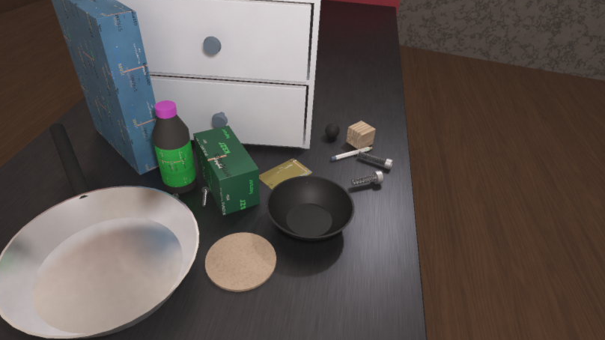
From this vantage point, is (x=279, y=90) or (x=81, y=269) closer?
(x=81, y=269)

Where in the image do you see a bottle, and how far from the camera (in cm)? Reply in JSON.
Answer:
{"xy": [173, 149], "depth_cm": 59.6}

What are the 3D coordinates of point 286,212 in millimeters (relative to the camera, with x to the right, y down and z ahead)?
(-26, 67, 623)

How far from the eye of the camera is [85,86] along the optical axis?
27.48 inches

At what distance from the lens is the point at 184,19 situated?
0.607 m

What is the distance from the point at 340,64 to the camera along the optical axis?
42.24 inches

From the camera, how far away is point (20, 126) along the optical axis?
1866 millimetres

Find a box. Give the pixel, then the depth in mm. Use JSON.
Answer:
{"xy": [227, 169], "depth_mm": 590}

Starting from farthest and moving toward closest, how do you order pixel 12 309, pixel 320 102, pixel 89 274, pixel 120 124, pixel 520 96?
pixel 520 96
pixel 320 102
pixel 120 124
pixel 89 274
pixel 12 309

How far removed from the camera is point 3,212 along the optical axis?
602 mm

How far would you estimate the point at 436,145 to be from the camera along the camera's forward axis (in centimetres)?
191.8

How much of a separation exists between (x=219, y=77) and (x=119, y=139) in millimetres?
205

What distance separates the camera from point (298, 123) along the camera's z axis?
0.718 m

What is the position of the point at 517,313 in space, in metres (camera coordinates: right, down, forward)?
(0.678, 0.452, 1.227)

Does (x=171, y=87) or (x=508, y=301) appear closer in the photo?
(x=171, y=87)

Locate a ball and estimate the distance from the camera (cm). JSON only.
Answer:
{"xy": [332, 129], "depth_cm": 77.9}

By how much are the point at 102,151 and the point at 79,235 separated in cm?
21.0

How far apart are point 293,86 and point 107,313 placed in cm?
43.7

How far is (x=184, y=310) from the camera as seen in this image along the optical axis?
491mm

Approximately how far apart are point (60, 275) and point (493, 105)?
2302 millimetres

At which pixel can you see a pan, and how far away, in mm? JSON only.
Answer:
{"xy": [93, 257], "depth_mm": 540}
